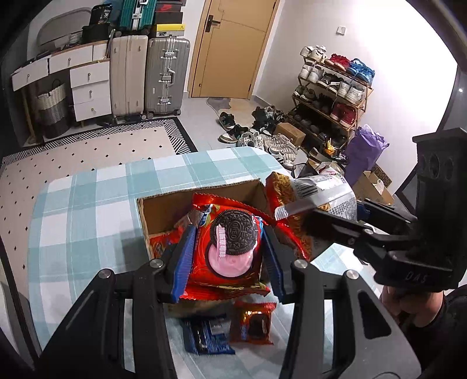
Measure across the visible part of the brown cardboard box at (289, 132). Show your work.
True span ~ 26.8 cm
Endpoints: (276, 125), (303, 140)
Apparent span = sqrt((303 - 276)**2 + (140 - 125)**2) = 31 px
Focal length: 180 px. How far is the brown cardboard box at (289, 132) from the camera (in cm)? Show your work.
Depth = focal length * true span / apparent span = 180 * 26.8 / 31 = 155.6 cm
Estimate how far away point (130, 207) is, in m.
0.319
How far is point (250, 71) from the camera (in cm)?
208.8
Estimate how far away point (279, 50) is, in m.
1.787
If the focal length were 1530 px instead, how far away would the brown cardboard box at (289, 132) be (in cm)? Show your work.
Depth = focal length * true span / apparent span = 1530 * 26.8 / 31 = 1322.7 cm
